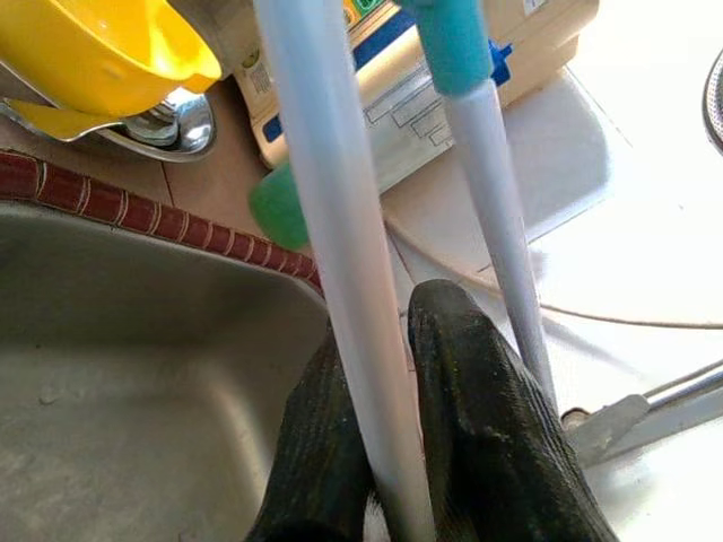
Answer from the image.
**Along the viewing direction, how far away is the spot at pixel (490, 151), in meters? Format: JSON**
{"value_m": 0.069}

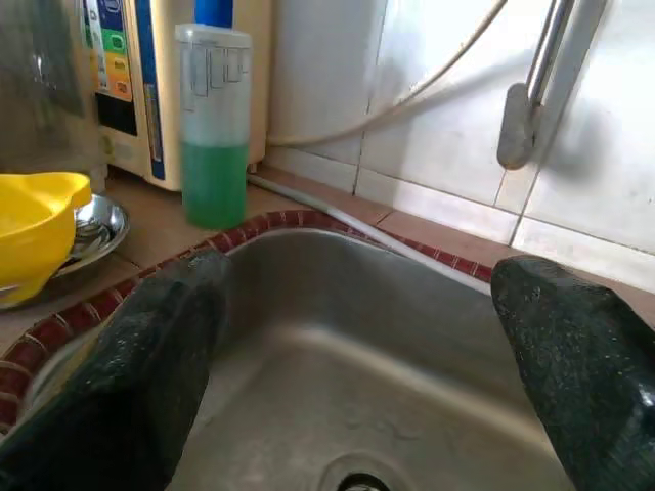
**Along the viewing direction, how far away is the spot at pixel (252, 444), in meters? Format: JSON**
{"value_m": 0.373}

